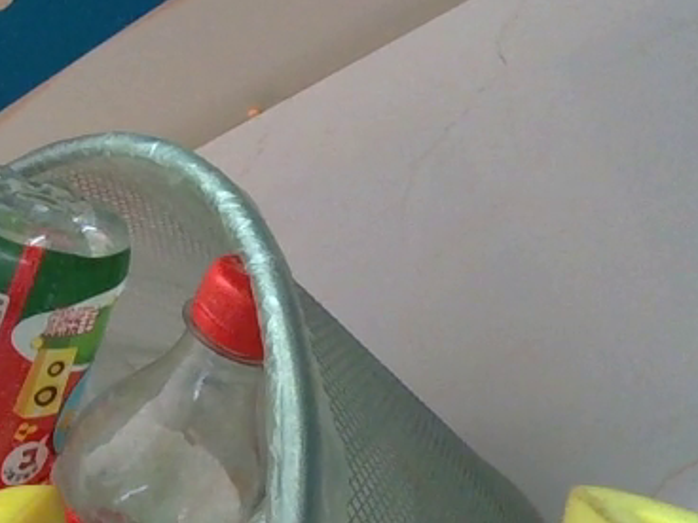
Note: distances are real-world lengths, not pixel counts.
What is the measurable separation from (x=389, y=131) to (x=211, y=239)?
363 mm

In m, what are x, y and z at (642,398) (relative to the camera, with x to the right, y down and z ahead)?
(0.151, 0.071, 0.393)

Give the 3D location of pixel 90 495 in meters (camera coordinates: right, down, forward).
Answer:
(-0.075, 0.068, 0.212)

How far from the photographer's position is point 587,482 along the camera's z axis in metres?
0.39

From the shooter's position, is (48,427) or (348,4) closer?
(48,427)

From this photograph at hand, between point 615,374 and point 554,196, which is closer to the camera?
point 615,374

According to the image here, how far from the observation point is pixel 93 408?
226 mm

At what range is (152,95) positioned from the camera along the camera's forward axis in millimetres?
669

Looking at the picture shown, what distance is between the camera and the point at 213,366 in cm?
20.9

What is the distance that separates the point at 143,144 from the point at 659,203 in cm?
32.4

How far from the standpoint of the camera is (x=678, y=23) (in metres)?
0.49

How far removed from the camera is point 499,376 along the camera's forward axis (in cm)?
43.9

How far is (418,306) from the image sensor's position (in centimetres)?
49.1

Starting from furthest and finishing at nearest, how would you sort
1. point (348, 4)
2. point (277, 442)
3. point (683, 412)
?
point (348, 4)
point (683, 412)
point (277, 442)

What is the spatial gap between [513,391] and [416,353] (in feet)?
0.23

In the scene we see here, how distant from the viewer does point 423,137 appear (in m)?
0.56

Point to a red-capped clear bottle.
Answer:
(165, 457)

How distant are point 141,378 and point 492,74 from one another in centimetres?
40.9
